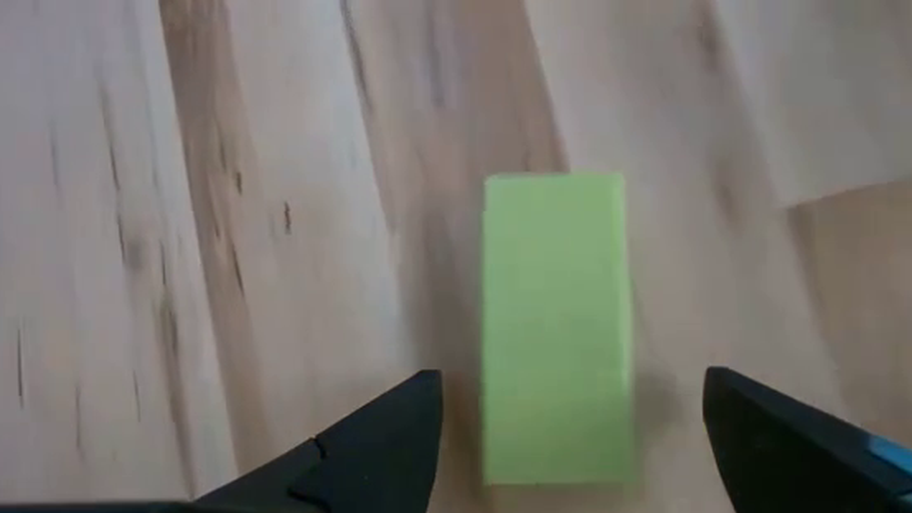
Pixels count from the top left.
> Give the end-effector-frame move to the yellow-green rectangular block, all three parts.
Left 0.5cm, up 1.3cm, forward 0.1cm
